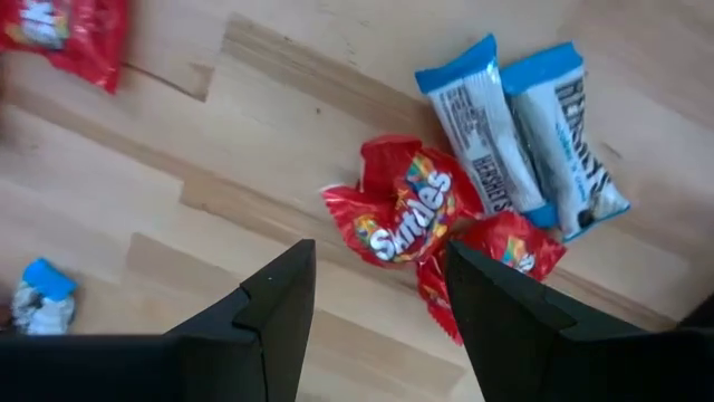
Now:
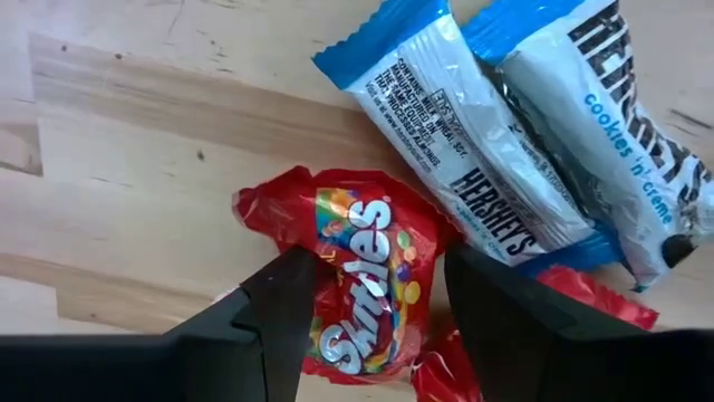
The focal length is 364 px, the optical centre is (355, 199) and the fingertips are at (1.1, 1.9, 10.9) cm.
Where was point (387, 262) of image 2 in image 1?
[436, 210]
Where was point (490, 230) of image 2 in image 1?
[487, 193]
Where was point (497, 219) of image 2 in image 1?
[493, 187]
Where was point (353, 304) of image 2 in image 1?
[400, 222]
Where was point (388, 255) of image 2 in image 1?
[439, 206]
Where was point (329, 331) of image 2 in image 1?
[379, 232]
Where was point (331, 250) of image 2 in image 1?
[406, 189]
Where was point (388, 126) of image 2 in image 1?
[446, 121]
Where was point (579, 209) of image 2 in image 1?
[540, 188]
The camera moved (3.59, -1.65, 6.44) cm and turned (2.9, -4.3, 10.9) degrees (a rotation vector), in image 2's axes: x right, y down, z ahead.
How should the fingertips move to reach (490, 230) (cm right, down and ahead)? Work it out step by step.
In image 1: (487, 193)
Lens distortion: small
With the camera's turn undone = (487, 193) rotated by (-2.9, 4.3, -10.9) degrees = (517, 183)
Parallax in y = 183 - 230 = -47 px
Pixels from centre = 183 - 199 = -16 px
Depth = (focal length · move down - pixels from centre · move ahead) / parallax = (364 · (-1.65) - (-16) · 6.44) / (-47) = (-600.6 - (-103.04)) / (-47) = -497.56 / (-47) = 10.6 cm
Right of the camera = (x - centre x) · depth / focal length = (490 - 355) · 10.6 / 364 = 3.9 cm
Down from the camera = (y - centre y) · depth / focal length = (230 - 199) · 10.6 / 364 = 0.9 cm
Offset = (right, down, depth) - fingertips = (3.9, 0.9, 10.6) - (1.1, 1.9, 10.9) = (2.8, -1.0, -0.3) cm
Between the fingers? maybe
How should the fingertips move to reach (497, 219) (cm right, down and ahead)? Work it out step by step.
In image 1: (493, 187)
Lens distortion: small
With the camera's turn undone = (493, 187) rotated by (-2.9, 4.3, -10.9) degrees = (522, 176)
Parallax in y = 176 - 219 = -43 px
Pixels from centre = 176 - 199 = -23 px
Depth = (focal length · move down - pixels from centre · move ahead) / parallax = (364 · (-1.65) - (-23) · 6.44) / (-43) = (-600.6 - (-148.12)) / (-43) = -452.48 / (-43) = 10.5 cm
Right of the camera = (x - centre x) · depth / focal length = (497 - 355) · 10.5 / 364 = 4.1 cm
Down from the camera = (y - centre y) · depth / focal length = (219 - 199) · 10.5 / 364 = 0.6 cm
Offset = (right, down, depth) - fingertips = (4.1, 0.6, 10.5) - (1.1, 1.9, 10.9) = (3.0, -1.3, -0.4) cm
Between the fingers? maybe
